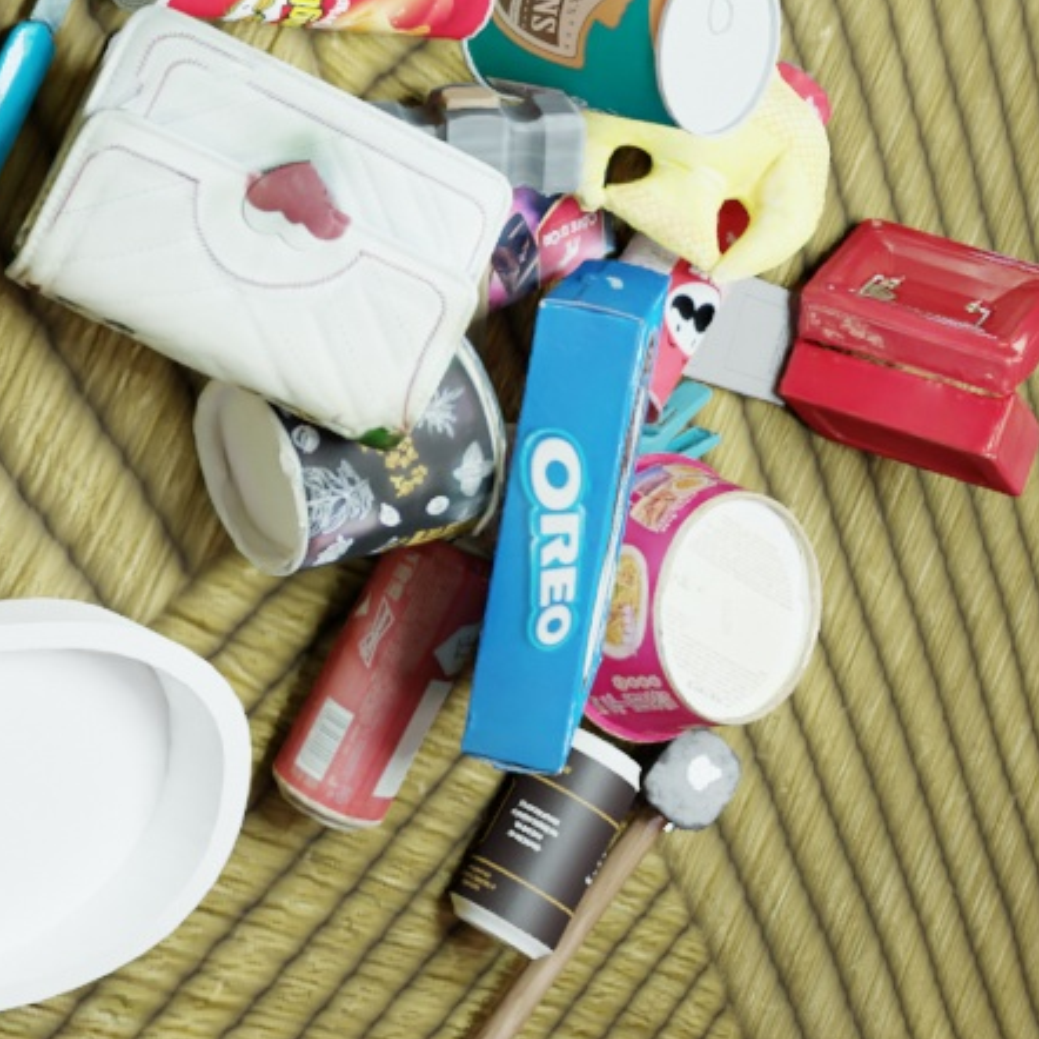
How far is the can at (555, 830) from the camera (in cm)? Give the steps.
Opposite edges: (601, 737), (488, 935)
Physical size across the view ≈ 13.8 cm
Apparent size = √((601 - 488)² + (935 - 737)²) = 228 px
Focal length ≈ 2160 px
Depth = focal length × physical size / apparent size = 2160 × 13.8 / 228 = 130.7 cm
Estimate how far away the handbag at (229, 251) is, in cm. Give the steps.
Opposite edges: (73, 128), (471, 322)
Physical size across the view ≈ 20.1 cm
Apparent size = √((471 - 73)² + (322 - 128)²) = 443 px
Depth = focal length × physical size / apparent size = 2160 × 20.1 / 443 = 98.0 cm
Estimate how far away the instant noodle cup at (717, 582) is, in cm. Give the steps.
Opposite edges: (664, 454), (664, 741)
Physical size across the view ≈ 17.4 cm
Apparent size = 741 - 454 = 287 px
Depth = focal length × physical size / apparent size = 2160 × 17.4 / 287 = 131.0 cm
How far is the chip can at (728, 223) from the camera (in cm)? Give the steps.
Opposite edges: (791, 63), (653, 414)
Physical size across the view ≈ 23.0 cm
Apparent size = √((791 - 653)² + (414 - 63)²) = 377 px
Depth = focal length × physical size / apparent size = 2160 × 23.0 / 377 = 131.8 cm
